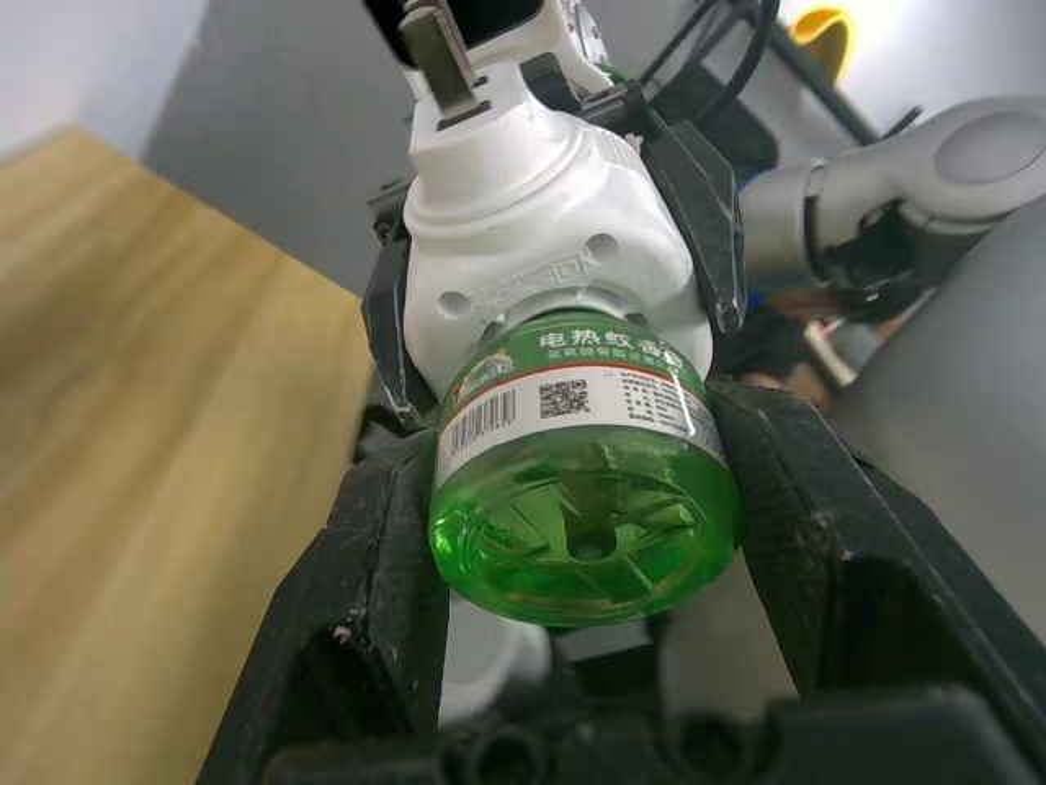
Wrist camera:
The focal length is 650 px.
Query: For my lab report, what is the width of the bottle at (581, 475)?
Result: 3.7 centimetres
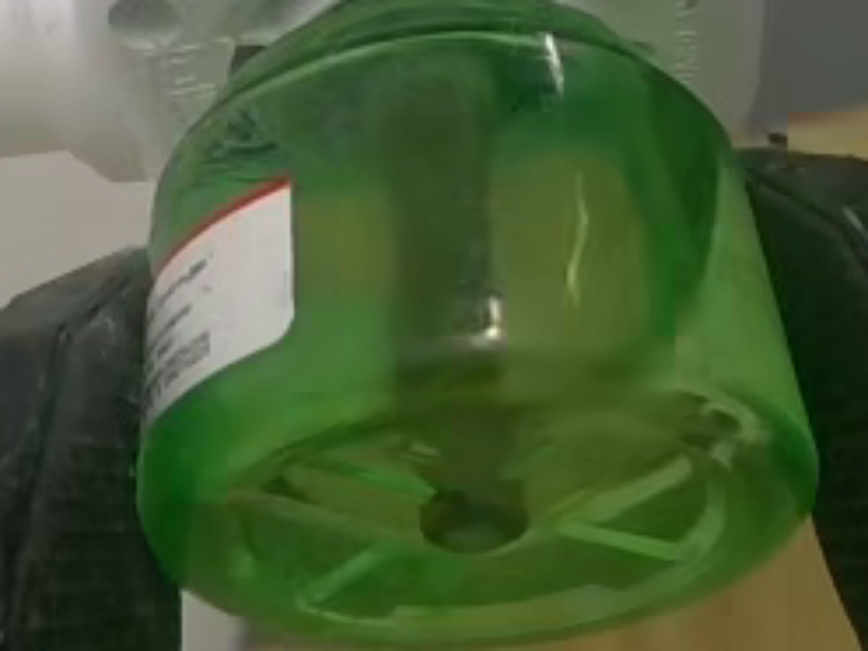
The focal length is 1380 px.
Query: For my lab report, what is the width of the green bottle at (460, 327)?
Result: 3.6 centimetres
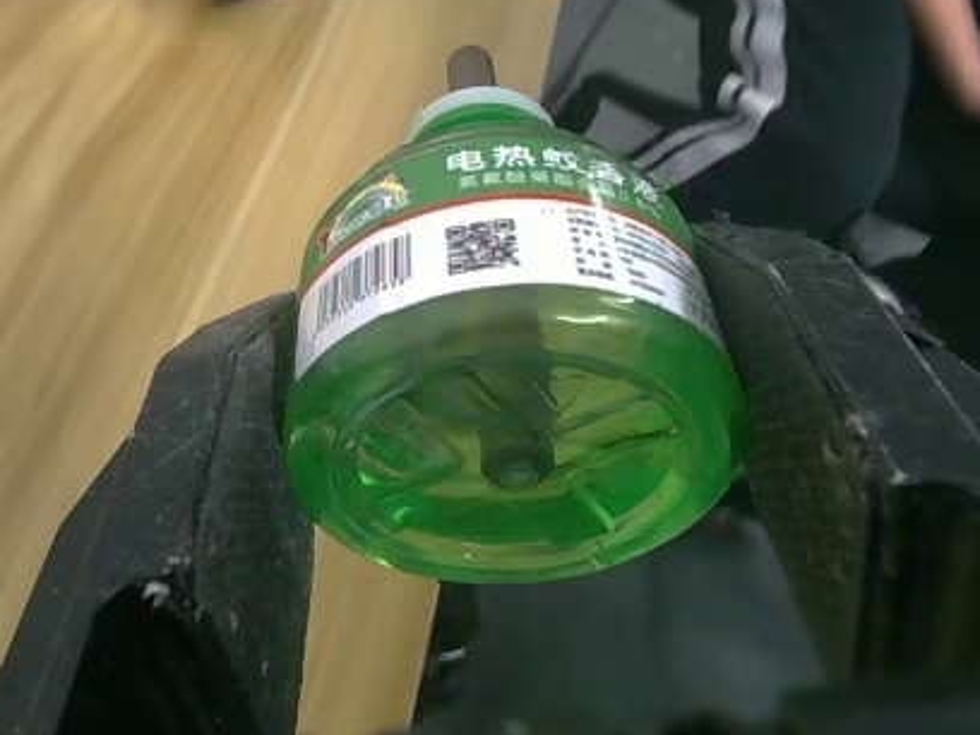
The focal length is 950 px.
Query: For my lab report, what is the width of the green liquid bottle at (496, 361)?
Result: 4.0 centimetres
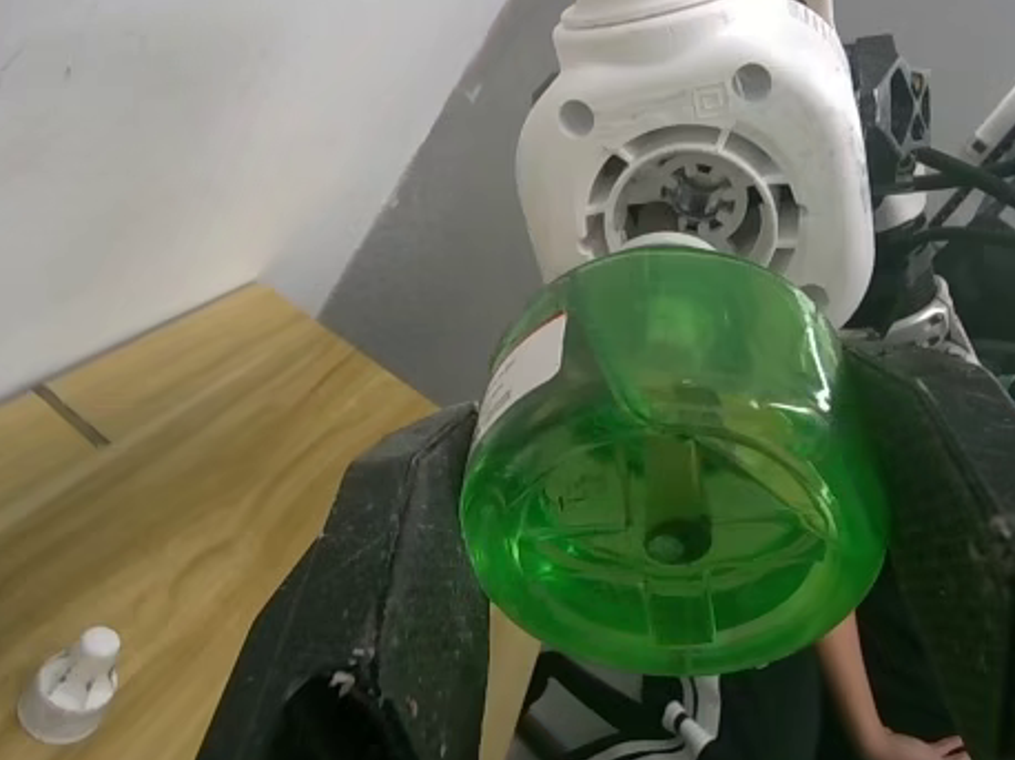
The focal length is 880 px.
Query: For my lab report, what is the width of the cap at (67, 681)?
Result: 2.6 centimetres
